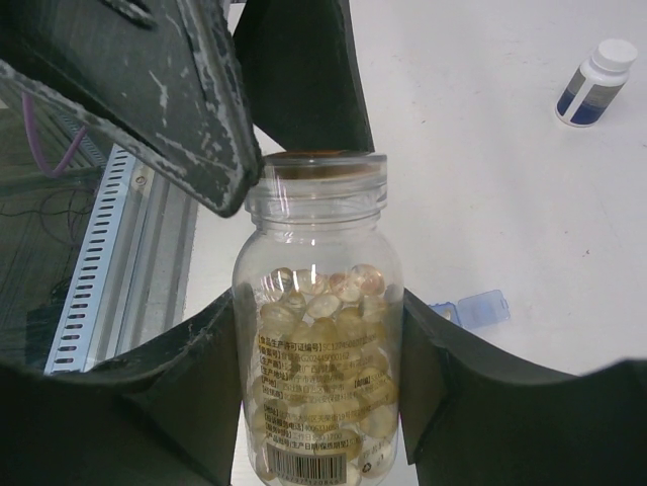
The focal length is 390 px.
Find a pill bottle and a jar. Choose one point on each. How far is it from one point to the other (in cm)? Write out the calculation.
Pill bottle: pixel (601, 76), depth: about 42.9 cm
Jar: pixel (317, 288), depth: about 9.7 cm
Gap in the image plane: about 36.3 cm
Depth gap = 42.9 - 9.7 = 33.2 cm
Distance = sqrt(gap in the image plane^2 + depth gap^2) = sqrt(36.3^2 + 33.2^2) = 49.2 cm
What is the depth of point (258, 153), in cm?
7.5
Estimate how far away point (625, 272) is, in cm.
38.3
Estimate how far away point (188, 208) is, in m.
0.452
